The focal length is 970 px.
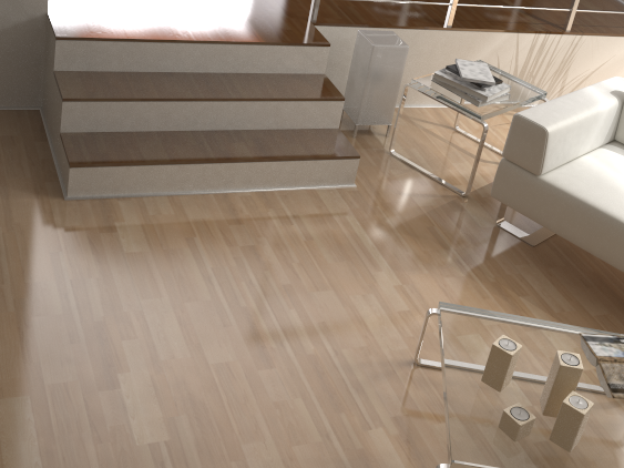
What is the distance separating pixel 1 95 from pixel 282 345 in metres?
1.84

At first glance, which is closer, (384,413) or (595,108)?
(384,413)

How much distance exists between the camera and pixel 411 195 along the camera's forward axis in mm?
4236

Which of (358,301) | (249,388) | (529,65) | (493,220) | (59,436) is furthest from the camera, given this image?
(529,65)

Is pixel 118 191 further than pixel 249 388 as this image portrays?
Yes

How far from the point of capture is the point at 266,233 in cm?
379

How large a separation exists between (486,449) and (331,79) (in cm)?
254

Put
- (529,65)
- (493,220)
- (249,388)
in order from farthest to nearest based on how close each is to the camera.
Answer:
1. (529,65)
2. (493,220)
3. (249,388)

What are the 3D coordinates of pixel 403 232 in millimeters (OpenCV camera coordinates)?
(376, -9, 3968)

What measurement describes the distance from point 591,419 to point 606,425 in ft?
0.15

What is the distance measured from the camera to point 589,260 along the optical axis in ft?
13.2

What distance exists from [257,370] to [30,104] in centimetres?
186

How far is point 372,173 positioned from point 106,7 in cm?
139

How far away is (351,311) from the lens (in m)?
3.47

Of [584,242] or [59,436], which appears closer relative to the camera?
[59,436]

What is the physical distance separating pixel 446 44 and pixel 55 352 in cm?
269

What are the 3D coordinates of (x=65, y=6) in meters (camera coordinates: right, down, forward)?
(-1.06, -0.98, 4.18)

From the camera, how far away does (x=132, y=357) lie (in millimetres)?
3084

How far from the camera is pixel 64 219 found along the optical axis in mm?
3641

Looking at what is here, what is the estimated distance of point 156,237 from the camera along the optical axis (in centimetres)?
364

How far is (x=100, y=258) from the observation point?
3475mm

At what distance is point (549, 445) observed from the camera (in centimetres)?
269

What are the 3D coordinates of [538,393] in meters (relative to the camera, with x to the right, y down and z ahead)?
(0.66, 0.46, 2.86)
